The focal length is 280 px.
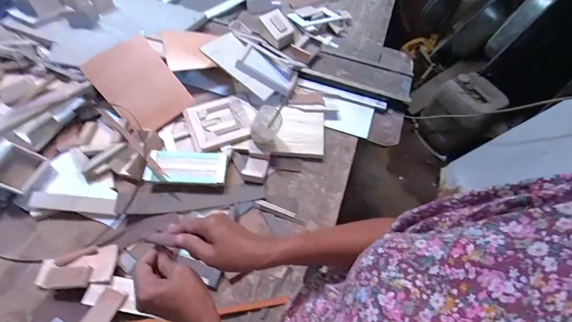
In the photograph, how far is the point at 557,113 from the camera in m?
0.956

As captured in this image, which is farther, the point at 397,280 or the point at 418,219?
the point at 418,219

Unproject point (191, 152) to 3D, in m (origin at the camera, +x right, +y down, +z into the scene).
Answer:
(-0.225, -0.020, 0.657)

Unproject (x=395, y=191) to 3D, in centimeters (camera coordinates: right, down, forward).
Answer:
(59.3, 16.5, 149.3)

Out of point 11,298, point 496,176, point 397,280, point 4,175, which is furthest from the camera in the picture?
point 496,176

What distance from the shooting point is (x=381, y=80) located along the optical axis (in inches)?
32.95

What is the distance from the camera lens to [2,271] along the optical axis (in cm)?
52.6

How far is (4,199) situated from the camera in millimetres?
593

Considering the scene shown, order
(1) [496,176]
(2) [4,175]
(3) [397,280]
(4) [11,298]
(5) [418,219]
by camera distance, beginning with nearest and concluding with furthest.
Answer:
(3) [397,280] → (5) [418,219] → (4) [11,298] → (2) [4,175] → (1) [496,176]

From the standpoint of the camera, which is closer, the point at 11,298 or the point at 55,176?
the point at 11,298

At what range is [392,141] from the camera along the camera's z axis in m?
0.754

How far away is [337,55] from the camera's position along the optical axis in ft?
2.948

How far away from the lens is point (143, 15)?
854 millimetres

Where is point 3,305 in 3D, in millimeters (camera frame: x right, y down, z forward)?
(-513, 262, 501)

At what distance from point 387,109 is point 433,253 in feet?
2.013

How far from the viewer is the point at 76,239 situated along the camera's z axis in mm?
570

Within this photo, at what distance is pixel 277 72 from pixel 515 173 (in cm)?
121.8

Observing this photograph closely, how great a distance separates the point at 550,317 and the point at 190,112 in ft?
2.359

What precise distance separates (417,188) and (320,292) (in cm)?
129.3

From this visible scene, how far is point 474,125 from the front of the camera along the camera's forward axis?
148.3cm

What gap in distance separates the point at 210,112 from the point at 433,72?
5.496ft

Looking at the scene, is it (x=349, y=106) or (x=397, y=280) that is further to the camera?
(x=349, y=106)

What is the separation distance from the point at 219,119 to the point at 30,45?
22.60 inches
